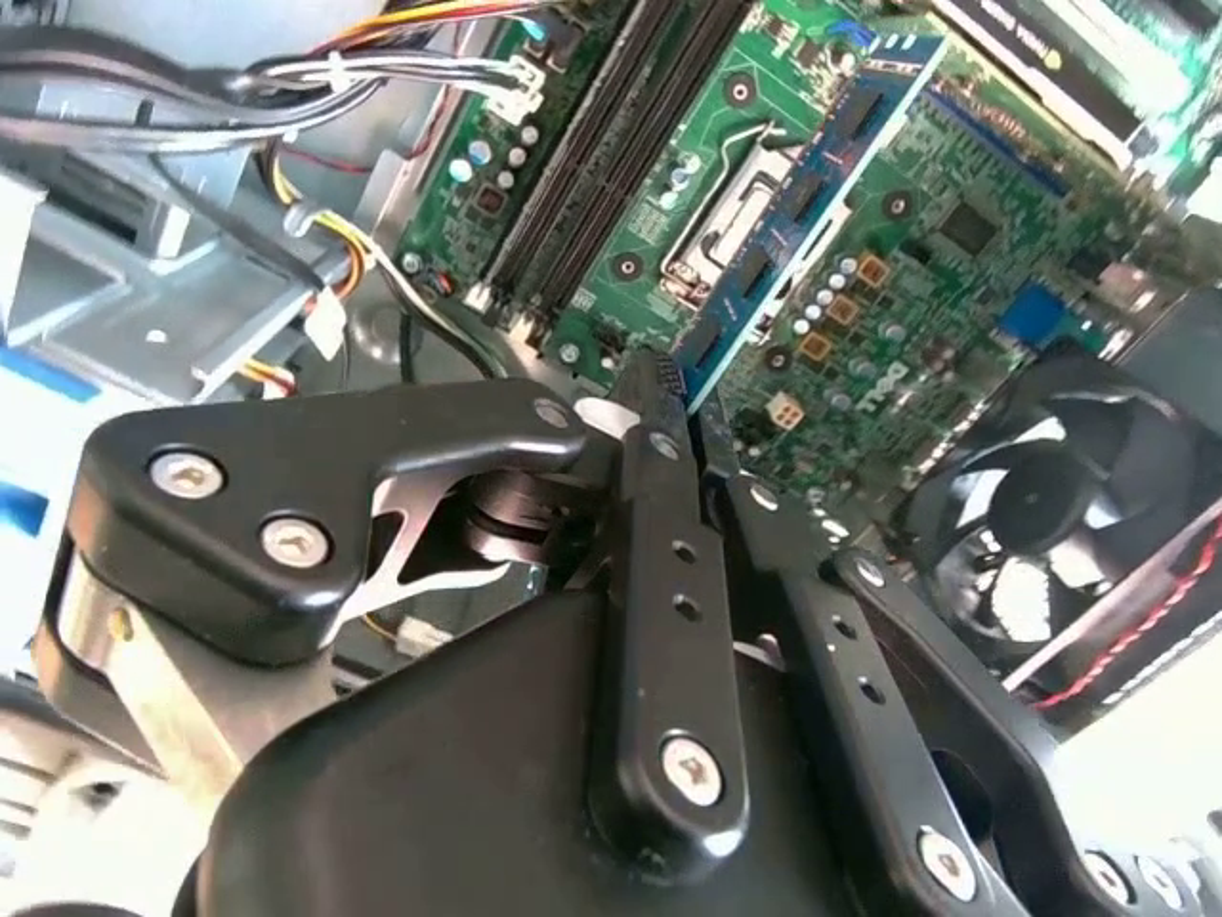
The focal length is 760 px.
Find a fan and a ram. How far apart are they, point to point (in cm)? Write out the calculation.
Fan: at (1032, 535), depth ≈ 23.4 cm
Ram: at (827, 176), depth ≈ 14.5 cm
Gap across the image ≈ 12.0 cm
Depth gap = 23.4 - 14.5 = 8.9 cm
Straight-line distance = √(gap across the image² + depth gap²) = √(12.0² + 8.9²) = 14.9 cm
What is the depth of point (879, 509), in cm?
32.2
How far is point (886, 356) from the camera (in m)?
0.32
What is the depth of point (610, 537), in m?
0.10
